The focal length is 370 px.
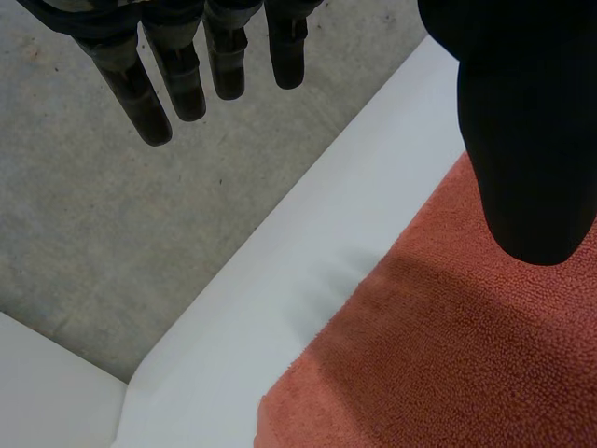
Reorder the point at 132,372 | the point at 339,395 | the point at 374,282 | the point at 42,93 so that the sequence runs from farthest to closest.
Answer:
1. the point at 132,372
2. the point at 42,93
3. the point at 374,282
4. the point at 339,395

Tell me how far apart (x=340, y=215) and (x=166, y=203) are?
1.036ft

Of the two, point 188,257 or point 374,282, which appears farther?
point 188,257

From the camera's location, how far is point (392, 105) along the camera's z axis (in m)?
0.545

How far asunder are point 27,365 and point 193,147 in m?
0.380

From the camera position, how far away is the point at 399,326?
0.756 feet

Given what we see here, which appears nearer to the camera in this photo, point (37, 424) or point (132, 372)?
point (37, 424)

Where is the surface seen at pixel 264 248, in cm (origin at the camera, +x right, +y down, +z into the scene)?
(-5.1, 3.1, 53.4)

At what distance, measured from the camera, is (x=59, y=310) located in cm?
56.5

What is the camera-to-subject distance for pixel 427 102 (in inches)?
17.60

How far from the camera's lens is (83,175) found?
545 mm

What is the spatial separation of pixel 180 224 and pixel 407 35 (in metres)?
0.534

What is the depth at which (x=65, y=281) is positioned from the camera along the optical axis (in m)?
0.562

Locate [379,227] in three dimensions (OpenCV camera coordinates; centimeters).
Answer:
(7.2, 0.0, 33.1)

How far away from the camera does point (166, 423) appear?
0.380m

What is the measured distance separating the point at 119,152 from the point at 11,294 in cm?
26.5

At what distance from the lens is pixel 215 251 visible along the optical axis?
62.8 centimetres

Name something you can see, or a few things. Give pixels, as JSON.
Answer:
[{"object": "towel", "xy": [448, 374]}]
